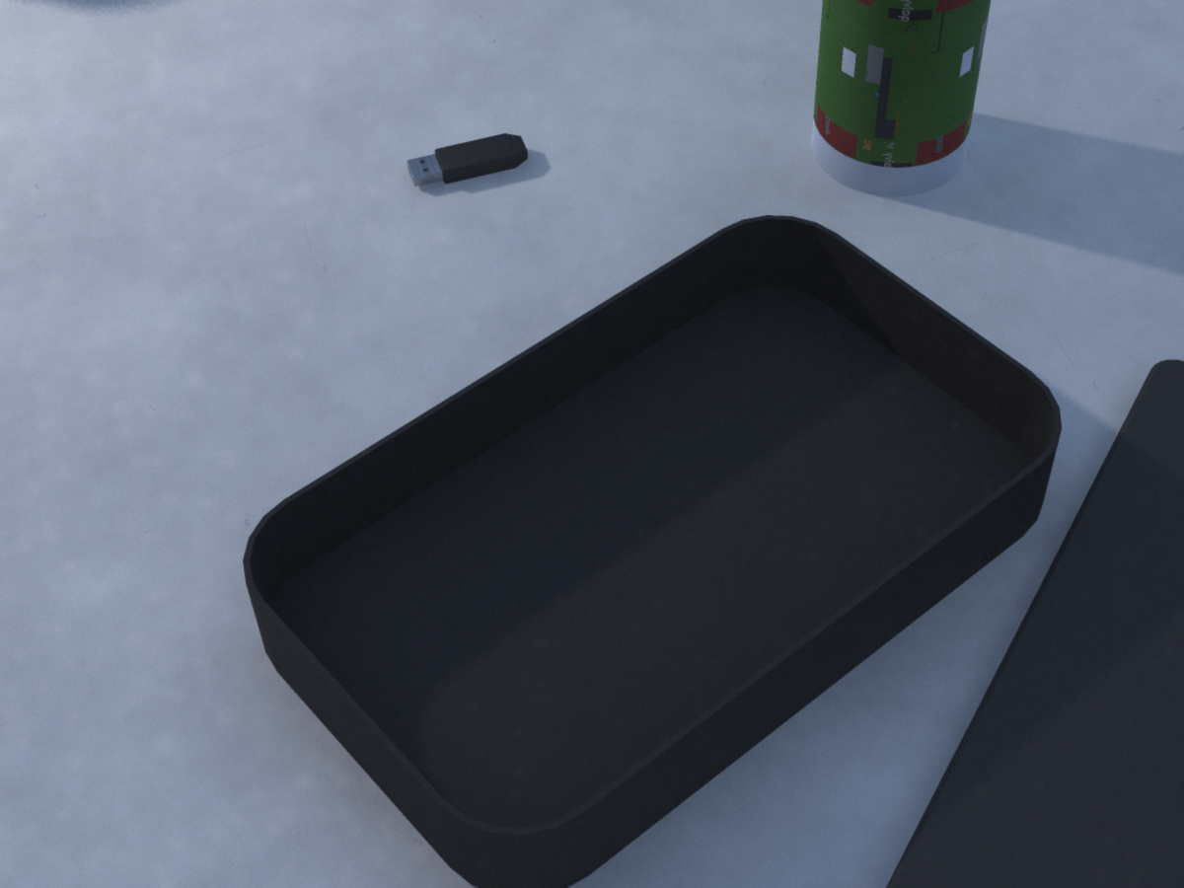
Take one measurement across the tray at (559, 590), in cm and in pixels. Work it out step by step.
Real span ≈ 25.1 cm
Endpoints: (350, 754), (930, 301)
Apparent span = √((930 - 350)² + (754 - 301)²) = 736 px
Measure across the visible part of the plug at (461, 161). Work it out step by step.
Real span ≈ 4.8 cm
Endpoints: (410, 173), (525, 147)
Apparent span = √((525 - 410)² + (173 - 147)²) = 118 px
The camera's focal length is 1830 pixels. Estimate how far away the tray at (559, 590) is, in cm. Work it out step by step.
Depth = focal length × real span / apparent span = 1830 × 25.1 / 736 = 62.4 cm
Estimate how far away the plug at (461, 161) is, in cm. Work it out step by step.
Depth = focal length × real span / apparent span = 1830 × 4.8 / 118 = 74.4 cm
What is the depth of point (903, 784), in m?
0.550
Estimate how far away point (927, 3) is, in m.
0.654
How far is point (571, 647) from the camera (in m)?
0.583
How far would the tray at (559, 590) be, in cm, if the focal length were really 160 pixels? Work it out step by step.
Depth = focal length × real span / apparent span = 160 × 25.1 / 736 = 5.5 cm
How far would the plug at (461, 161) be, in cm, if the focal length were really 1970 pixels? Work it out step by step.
Depth = focal length × real span / apparent span = 1970 × 4.8 / 118 = 80.1 cm
